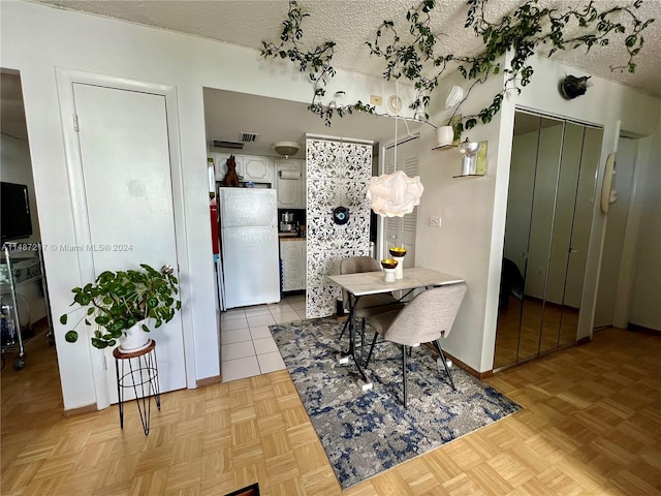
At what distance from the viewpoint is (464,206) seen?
7.06 feet

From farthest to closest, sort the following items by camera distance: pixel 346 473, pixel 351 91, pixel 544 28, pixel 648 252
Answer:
pixel 648 252 > pixel 351 91 > pixel 544 28 > pixel 346 473

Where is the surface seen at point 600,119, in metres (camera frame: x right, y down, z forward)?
(2.39, -1.14, 2.32)

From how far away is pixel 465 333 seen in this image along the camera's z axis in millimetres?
2189

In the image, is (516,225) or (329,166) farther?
(329,166)

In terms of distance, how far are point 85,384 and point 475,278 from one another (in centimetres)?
286

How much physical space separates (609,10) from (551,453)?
8.44ft

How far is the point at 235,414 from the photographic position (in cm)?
174

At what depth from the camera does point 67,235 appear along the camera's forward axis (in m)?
1.61

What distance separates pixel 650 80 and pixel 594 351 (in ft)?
8.24

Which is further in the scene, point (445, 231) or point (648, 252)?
point (648, 252)

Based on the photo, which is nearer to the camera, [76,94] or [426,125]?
[76,94]

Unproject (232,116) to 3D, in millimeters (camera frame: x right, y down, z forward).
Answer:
(-896, -1209, 2406)

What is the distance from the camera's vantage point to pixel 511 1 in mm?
1492

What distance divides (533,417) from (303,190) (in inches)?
150

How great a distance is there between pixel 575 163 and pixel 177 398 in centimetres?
372

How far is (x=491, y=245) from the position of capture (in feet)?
6.38

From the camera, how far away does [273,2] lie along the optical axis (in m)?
1.48

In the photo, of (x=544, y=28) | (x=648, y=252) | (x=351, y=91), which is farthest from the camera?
(x=648, y=252)

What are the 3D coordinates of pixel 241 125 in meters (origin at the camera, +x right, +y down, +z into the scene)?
(-0.91, -1.24, 2.66)

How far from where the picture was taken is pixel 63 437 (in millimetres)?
1559

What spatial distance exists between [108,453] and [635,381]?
368cm

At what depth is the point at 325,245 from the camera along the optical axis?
3.22m
